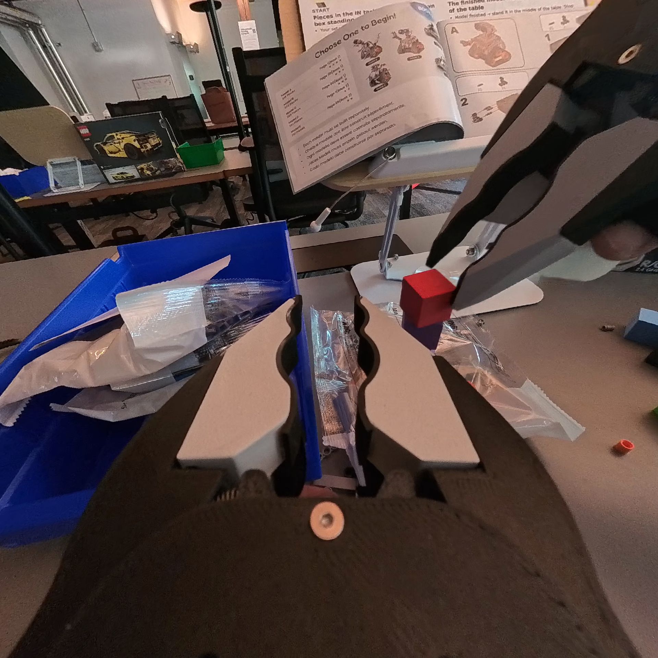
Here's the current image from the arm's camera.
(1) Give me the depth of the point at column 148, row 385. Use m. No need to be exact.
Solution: ~0.20 metres
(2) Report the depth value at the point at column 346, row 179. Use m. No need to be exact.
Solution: ~0.26 metres
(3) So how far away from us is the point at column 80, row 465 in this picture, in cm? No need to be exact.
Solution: ~22 centimetres
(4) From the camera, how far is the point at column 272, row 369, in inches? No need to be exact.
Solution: ~3 inches
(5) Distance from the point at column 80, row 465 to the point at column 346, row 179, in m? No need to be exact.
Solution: ~0.33 metres
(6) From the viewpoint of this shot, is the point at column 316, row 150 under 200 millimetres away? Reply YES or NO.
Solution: NO
